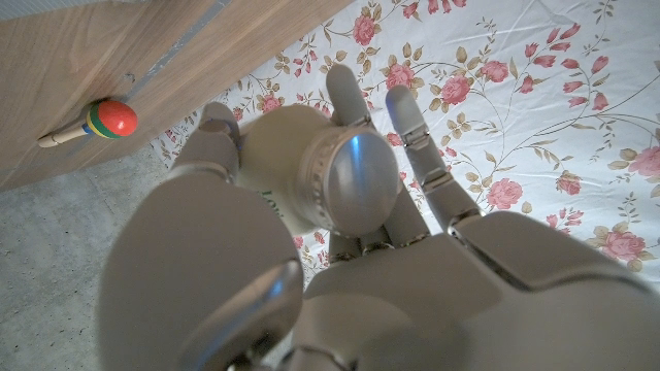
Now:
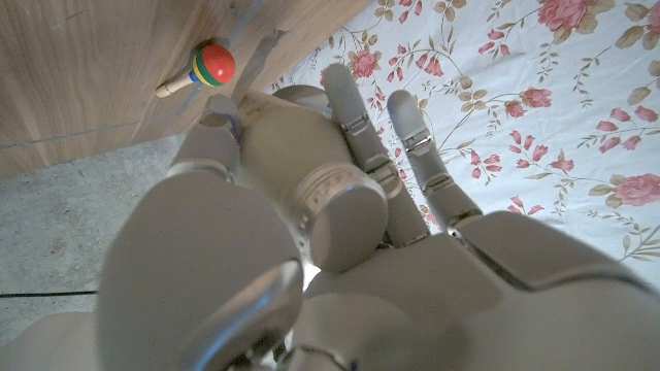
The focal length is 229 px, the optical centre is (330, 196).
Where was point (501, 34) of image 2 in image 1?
[367, 94]
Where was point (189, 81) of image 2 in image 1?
[81, 133]
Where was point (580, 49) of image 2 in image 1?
hidden
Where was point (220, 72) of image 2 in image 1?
[120, 126]
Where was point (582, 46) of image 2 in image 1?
hidden
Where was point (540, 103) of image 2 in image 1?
[397, 143]
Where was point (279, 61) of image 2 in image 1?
[188, 101]
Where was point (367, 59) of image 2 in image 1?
[273, 102]
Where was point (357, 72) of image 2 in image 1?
[266, 112]
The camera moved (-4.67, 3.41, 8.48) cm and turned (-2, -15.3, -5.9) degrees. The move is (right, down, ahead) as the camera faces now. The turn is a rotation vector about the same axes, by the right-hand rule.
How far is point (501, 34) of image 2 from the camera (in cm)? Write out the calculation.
Same point in image 1: (367, 94)
Lens distortion: small, but non-square pixels can throw off triangulation
Estimated depth ≈ 37.1 cm
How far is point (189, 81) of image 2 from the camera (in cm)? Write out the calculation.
Same point in image 1: (81, 133)
Lens distortion: small, but non-square pixels can throw off triangulation
Estimated depth ≈ 41.2 cm
